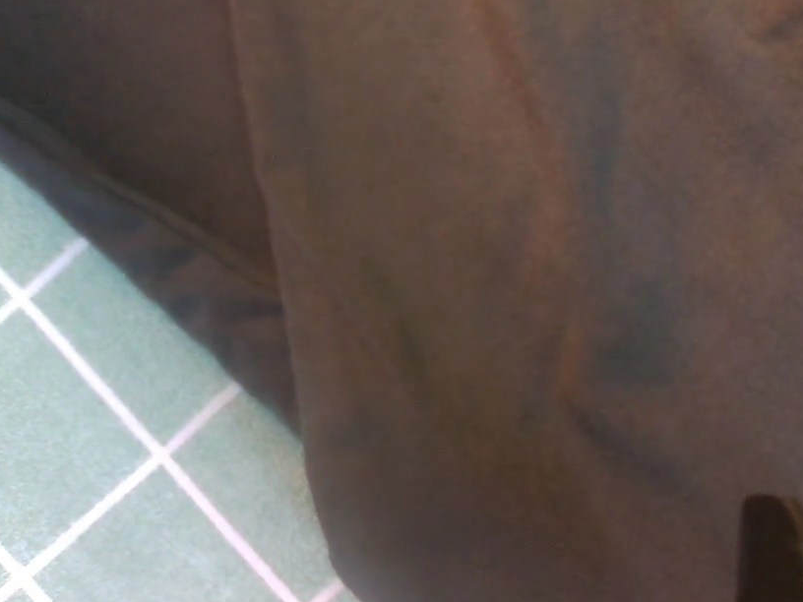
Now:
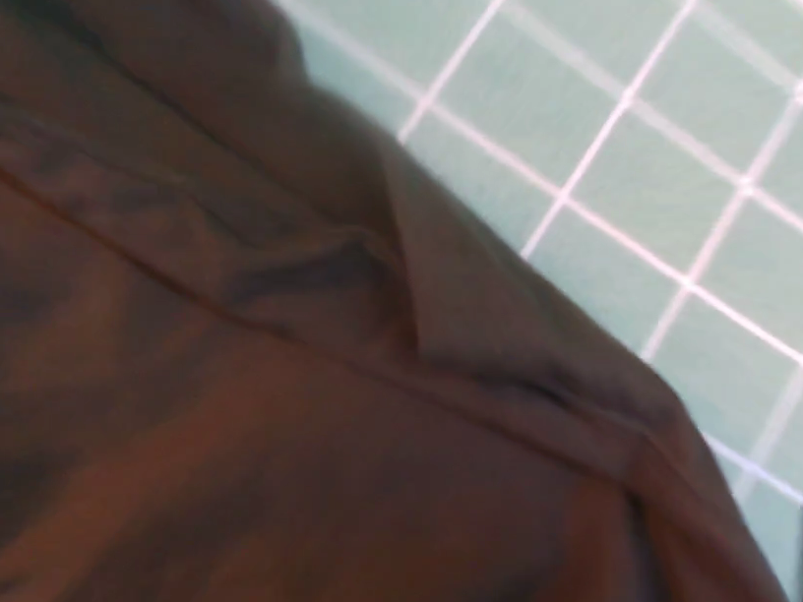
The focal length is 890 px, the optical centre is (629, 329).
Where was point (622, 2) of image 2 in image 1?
out of view
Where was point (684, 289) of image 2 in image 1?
out of view
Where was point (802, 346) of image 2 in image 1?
out of view
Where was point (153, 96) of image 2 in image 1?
out of view
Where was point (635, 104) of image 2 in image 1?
out of view
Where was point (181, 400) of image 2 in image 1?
out of view
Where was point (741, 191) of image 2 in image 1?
out of view
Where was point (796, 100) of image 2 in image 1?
out of view
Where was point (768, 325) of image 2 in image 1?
out of view
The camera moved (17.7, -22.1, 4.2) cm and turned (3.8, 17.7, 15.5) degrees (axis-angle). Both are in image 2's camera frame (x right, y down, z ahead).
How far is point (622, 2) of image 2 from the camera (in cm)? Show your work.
In image 1: out of view, so can't triangulate
Depth ≈ 28.2 cm
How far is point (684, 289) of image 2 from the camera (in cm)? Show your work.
In image 1: out of view, so can't triangulate
Depth ≈ 27.7 cm
